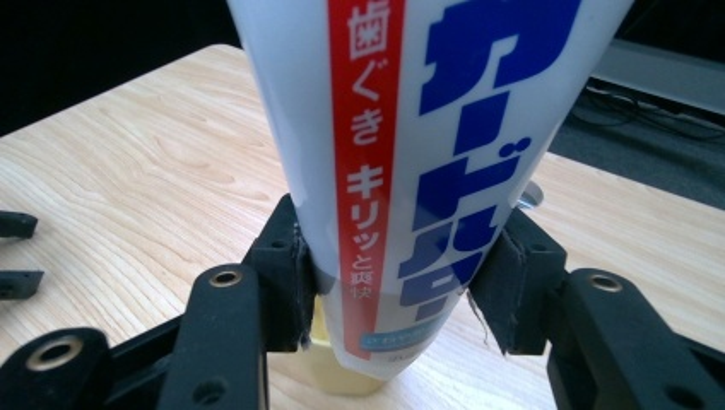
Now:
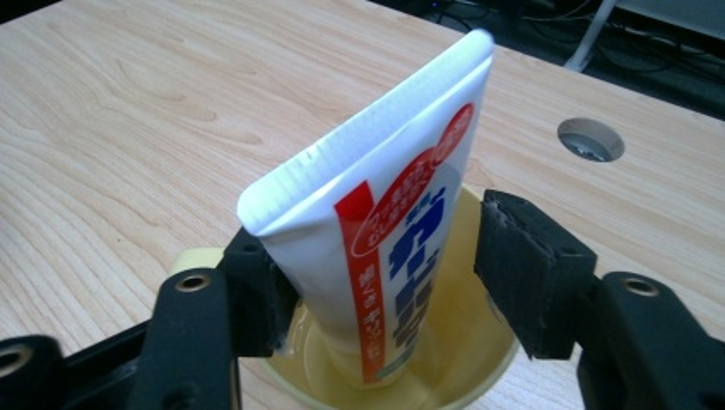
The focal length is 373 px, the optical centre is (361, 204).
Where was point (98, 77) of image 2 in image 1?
[141, 151]
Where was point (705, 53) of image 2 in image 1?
[659, 109]
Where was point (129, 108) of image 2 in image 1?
[166, 174]
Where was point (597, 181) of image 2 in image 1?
hidden
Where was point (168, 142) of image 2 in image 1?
[197, 200]
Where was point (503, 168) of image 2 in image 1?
hidden
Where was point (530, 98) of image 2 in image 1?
hidden
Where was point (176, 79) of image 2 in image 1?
[202, 151]
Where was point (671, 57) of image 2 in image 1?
[630, 112]
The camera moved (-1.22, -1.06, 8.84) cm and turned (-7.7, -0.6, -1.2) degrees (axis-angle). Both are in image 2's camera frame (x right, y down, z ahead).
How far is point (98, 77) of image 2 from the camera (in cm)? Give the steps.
Same point in image 1: (141, 151)
Lens distortion: small
With the camera's turn undone = (141, 151) rotated by (7.7, 0.6, 1.2) degrees = (142, 94)
Parallax in x = 142 - 98 = 44 px
Pixels from centre = 142 - 361 = -219 px
Depth = (focal length * move right - pixels from centre * move ahead) / parallax = (373 * (-1.22) - (-219) * 8.84) / 44 = (-455.06 - (-1935.96)) / 44 = 1480.9 / 44 = 33.7 cm
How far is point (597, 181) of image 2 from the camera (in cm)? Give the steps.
Same point in image 1: hidden, so can't triangulate
Depth: about 26.3 cm
